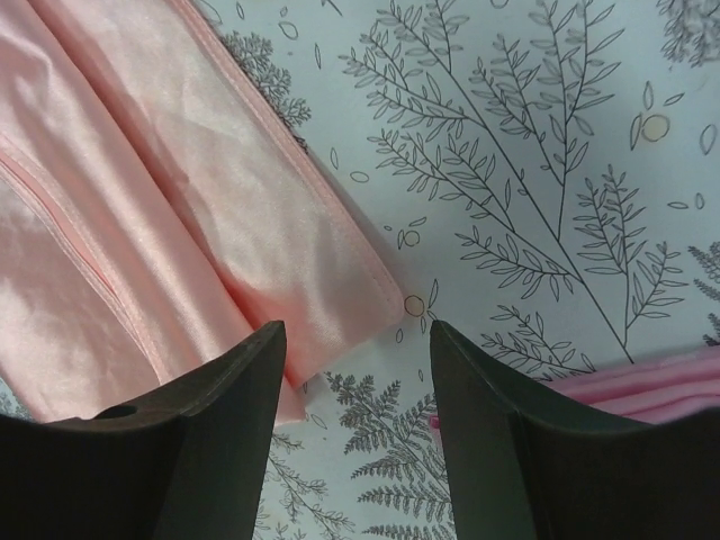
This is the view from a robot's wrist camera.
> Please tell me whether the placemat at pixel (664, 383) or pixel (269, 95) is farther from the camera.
pixel (269, 95)
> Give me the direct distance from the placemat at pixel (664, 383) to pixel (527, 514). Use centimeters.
10.4 centimeters
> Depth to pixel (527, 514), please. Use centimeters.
6.5 centimeters
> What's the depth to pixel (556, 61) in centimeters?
13.5 centimeters
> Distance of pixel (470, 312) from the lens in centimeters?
16.5 centimeters
